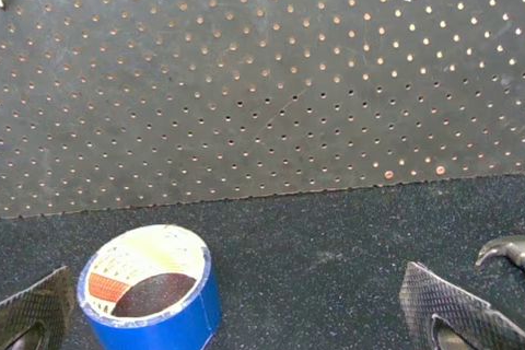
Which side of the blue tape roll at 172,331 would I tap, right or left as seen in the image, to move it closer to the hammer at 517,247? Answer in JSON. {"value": "left"}
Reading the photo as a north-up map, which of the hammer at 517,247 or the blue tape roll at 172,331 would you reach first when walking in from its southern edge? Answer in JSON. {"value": "the blue tape roll"}
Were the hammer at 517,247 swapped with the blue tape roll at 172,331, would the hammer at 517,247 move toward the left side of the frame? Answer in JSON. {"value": "yes"}
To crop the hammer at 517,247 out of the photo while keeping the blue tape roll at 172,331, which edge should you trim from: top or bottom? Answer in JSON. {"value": "top"}
